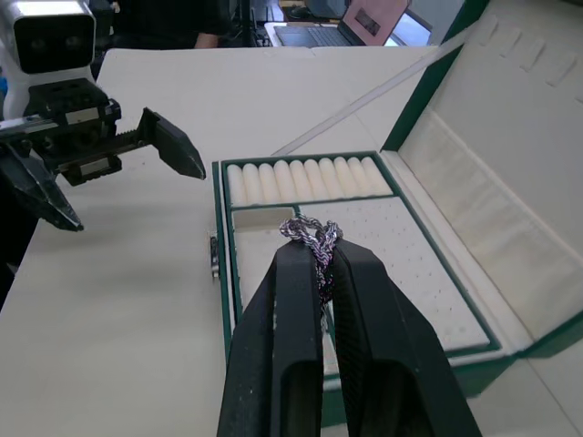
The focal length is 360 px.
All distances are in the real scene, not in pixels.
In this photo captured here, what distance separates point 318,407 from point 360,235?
0.701 ft

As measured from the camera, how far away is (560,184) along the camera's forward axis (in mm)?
219

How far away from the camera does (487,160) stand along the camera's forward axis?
0.885ft

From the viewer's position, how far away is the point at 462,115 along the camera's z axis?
0.29 metres

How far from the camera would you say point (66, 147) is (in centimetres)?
22.5

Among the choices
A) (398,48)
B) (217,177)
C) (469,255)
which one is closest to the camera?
(469,255)

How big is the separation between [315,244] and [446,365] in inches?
1.65

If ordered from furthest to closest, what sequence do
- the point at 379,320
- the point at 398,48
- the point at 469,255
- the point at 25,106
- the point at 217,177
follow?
1. the point at 398,48
2. the point at 217,177
3. the point at 469,255
4. the point at 25,106
5. the point at 379,320

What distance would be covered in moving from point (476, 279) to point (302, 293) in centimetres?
21.8

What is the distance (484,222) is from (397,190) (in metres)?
0.07

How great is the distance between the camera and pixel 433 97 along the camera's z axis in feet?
1.07

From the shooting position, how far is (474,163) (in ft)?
0.92

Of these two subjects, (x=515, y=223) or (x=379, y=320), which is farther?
(x=515, y=223)

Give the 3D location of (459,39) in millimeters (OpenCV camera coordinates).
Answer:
(139, -147, 290)

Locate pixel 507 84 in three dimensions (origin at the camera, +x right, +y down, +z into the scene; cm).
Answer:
(15.9, -9.8, 25.8)

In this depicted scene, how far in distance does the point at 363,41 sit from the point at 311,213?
38.68 inches

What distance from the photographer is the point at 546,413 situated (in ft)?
0.79

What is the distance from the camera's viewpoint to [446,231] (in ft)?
0.91

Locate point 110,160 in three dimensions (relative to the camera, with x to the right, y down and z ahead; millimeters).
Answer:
(-126, -41, 250)

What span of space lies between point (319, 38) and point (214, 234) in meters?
1.03

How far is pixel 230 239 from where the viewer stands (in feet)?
0.83

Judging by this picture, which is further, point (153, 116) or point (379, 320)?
point (153, 116)

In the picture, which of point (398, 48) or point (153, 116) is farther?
point (398, 48)
